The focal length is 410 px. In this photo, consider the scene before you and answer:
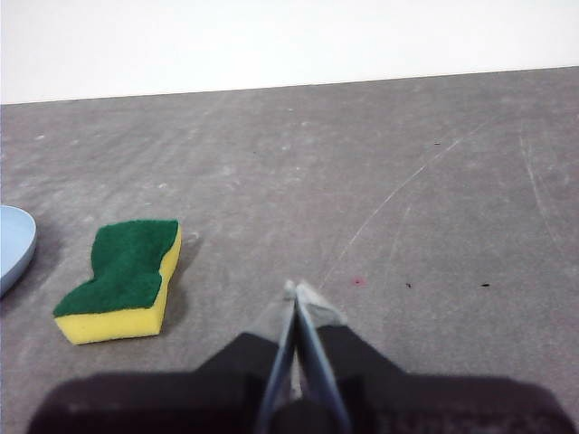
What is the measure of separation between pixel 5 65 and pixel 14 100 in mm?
72

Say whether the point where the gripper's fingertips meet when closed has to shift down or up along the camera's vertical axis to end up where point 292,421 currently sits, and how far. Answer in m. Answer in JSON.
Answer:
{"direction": "down", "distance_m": 0.021}

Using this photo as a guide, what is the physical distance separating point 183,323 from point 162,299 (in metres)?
0.024

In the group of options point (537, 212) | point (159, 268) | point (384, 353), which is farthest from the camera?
point (537, 212)

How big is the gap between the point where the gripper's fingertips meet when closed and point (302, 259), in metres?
0.202

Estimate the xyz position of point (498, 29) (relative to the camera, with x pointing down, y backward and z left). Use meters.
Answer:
(-0.305, -0.669, -0.328)

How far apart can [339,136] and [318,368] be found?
47.2 cm

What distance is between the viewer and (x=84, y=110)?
75.4 centimetres

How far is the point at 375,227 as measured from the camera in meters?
0.363

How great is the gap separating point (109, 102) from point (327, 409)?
82.6 cm

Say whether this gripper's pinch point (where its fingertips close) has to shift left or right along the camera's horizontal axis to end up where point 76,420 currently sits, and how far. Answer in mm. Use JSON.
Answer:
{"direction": "left", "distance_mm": 28}

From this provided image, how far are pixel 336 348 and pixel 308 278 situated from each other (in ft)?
0.748

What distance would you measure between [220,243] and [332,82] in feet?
1.599

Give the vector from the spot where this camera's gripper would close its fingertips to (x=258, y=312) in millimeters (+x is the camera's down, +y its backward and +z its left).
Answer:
(43, -158, 27)

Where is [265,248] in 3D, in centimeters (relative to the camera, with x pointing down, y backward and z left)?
(2.8, -35.3, 2.7)

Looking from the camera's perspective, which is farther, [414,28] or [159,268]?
[414,28]

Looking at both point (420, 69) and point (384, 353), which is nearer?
point (384, 353)

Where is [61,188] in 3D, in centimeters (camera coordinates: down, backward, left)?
(-3.3, -48.8, 27.9)

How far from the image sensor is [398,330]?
0.875ft

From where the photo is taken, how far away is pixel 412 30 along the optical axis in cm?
68.4

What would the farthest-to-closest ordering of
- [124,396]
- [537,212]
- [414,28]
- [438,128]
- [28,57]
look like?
[28,57] → [414,28] → [438,128] → [537,212] → [124,396]

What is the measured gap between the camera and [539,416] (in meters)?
0.054

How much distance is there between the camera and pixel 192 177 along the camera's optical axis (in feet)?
1.578

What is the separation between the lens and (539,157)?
1.435ft

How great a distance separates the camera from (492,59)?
0.696m

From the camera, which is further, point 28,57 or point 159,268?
point 28,57

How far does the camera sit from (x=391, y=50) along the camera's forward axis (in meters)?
0.706
